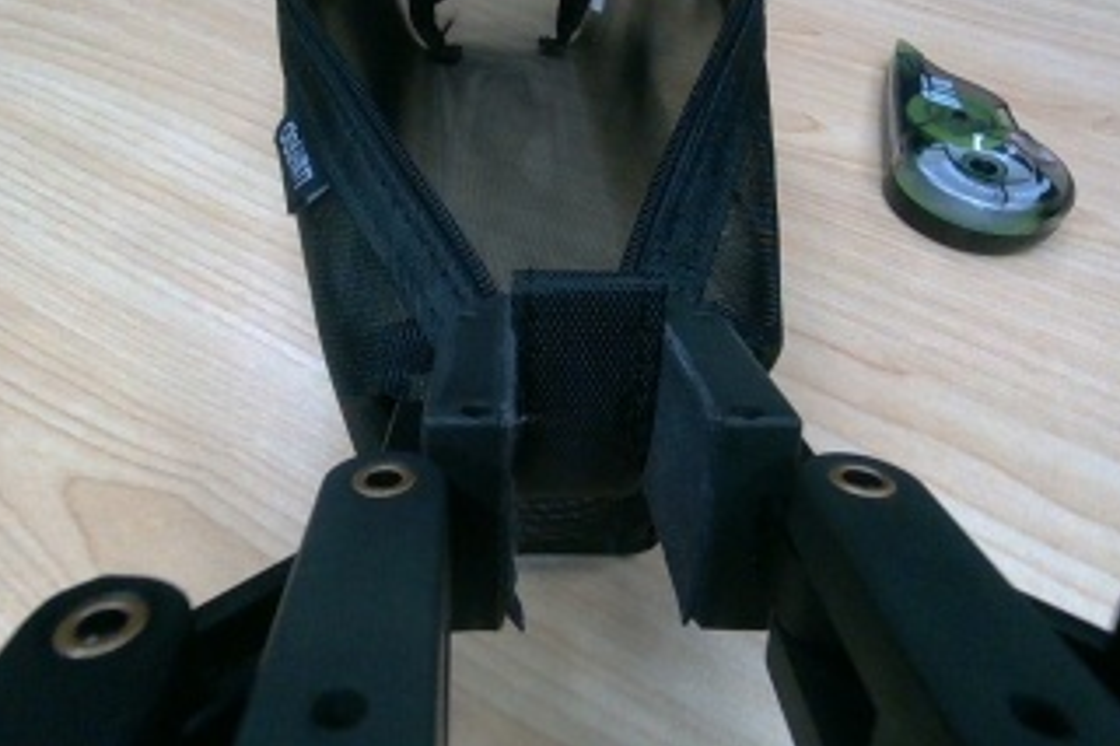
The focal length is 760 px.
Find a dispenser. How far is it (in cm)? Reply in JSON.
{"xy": [974, 148], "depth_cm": 22.7}
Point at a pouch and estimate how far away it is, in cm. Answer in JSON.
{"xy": [533, 134], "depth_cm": 24.0}
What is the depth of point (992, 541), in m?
0.160
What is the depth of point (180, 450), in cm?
16.8
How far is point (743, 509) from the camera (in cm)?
7.7
